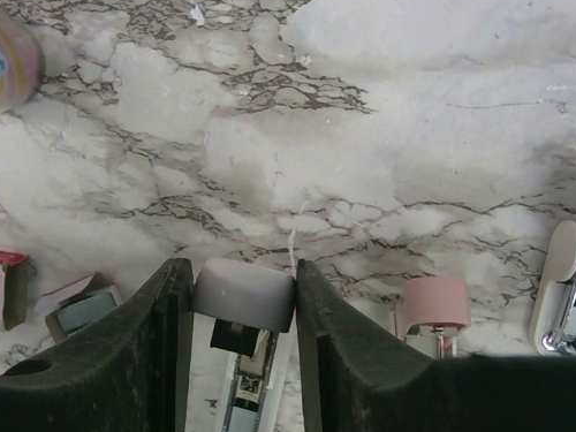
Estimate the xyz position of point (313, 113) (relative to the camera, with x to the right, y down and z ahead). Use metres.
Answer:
(0.012, -0.047, 0.232)

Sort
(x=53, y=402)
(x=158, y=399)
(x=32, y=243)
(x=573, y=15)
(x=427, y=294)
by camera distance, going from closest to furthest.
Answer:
(x=53, y=402), (x=158, y=399), (x=427, y=294), (x=573, y=15), (x=32, y=243)

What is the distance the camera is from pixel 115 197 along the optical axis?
25.1 centimetres

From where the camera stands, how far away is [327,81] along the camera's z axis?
22.9cm

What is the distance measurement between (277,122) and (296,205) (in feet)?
0.132

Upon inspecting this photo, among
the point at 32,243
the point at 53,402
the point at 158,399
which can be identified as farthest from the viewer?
the point at 32,243

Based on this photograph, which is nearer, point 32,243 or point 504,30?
point 504,30

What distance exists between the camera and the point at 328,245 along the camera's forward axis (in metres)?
0.241

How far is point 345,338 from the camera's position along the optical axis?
0.087 metres

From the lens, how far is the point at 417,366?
7.2 centimetres

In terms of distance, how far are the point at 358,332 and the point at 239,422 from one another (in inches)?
6.31

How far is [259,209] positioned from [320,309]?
0.144 metres

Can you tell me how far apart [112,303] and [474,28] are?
0.705ft

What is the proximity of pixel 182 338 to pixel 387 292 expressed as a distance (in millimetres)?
140

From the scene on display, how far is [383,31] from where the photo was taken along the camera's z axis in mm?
222

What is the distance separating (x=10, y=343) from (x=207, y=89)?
0.181m

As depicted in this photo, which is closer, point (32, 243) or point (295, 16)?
point (295, 16)

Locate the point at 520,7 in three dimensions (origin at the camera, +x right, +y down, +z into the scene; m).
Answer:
(0.098, -0.089, 0.214)

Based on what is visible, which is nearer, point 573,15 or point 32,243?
point 573,15

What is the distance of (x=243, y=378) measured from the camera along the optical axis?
0.734 ft

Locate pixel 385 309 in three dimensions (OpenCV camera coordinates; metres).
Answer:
(0.046, 0.045, 0.243)

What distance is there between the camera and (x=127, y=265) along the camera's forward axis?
0.256 meters

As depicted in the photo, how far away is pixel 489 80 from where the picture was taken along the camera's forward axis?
0.221 metres
